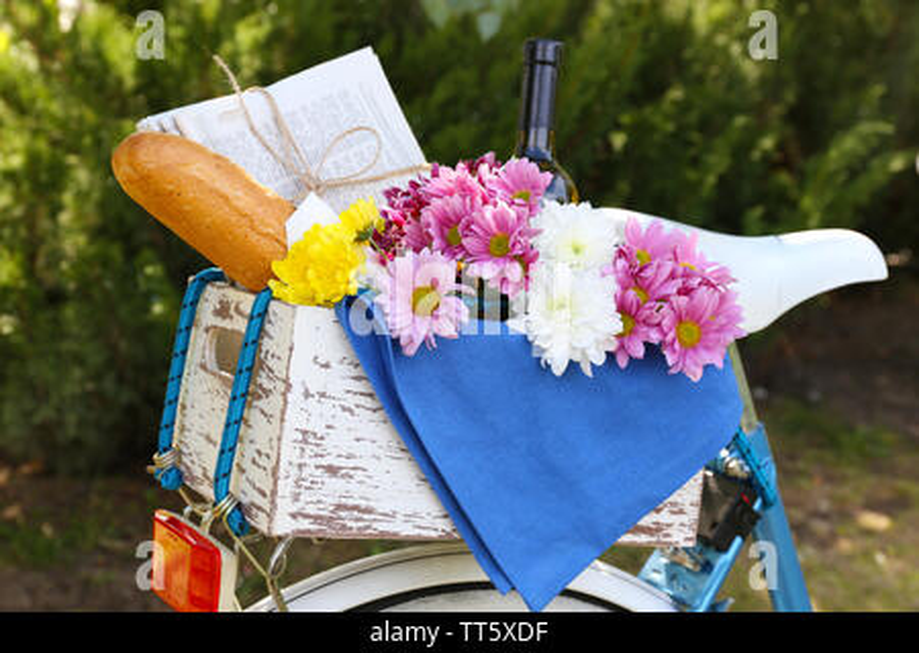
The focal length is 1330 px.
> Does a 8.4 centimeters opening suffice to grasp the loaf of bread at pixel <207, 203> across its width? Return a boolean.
true
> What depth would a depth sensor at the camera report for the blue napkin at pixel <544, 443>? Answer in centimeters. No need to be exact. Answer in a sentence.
It's roughly 95 centimeters from the lens.
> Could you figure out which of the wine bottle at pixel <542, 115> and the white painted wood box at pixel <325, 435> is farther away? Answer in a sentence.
It's the wine bottle.
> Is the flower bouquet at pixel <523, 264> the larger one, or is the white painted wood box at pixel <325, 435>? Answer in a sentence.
I think the white painted wood box.
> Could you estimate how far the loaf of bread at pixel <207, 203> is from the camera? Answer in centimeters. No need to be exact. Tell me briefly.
94 centimeters or so.
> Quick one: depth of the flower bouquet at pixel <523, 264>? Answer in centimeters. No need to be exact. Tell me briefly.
Close to 96 centimeters.
